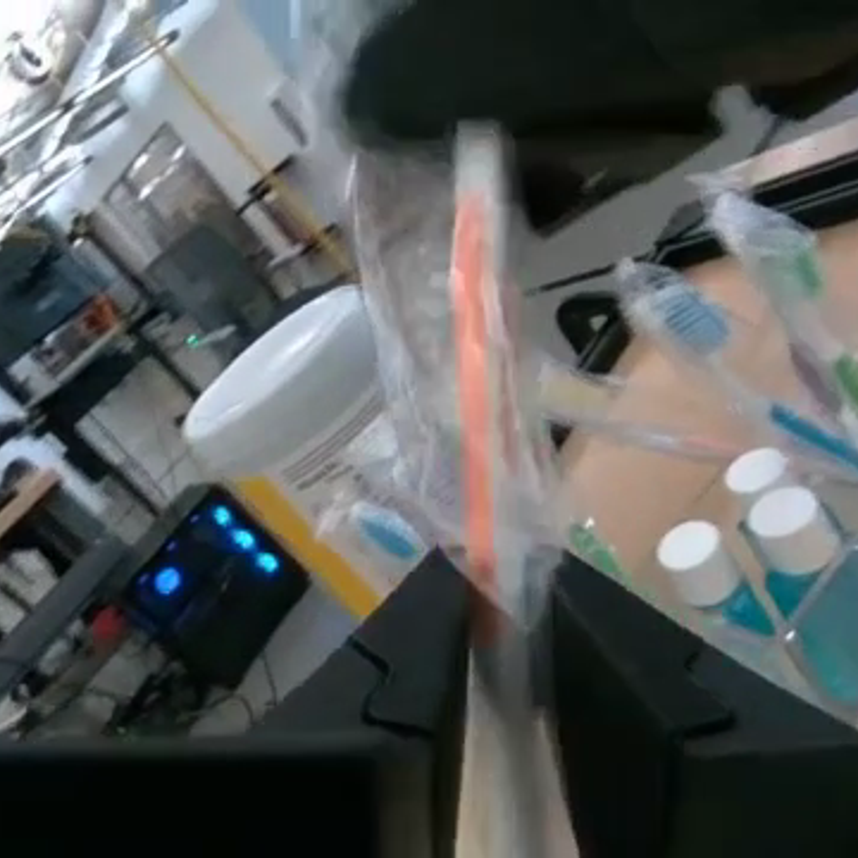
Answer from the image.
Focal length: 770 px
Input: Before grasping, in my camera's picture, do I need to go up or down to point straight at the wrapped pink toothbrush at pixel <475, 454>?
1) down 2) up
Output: 2
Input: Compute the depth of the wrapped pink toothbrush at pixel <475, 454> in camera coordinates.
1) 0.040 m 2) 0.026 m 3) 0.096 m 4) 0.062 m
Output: 3
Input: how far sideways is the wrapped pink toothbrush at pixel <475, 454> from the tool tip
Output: 0.004 m left
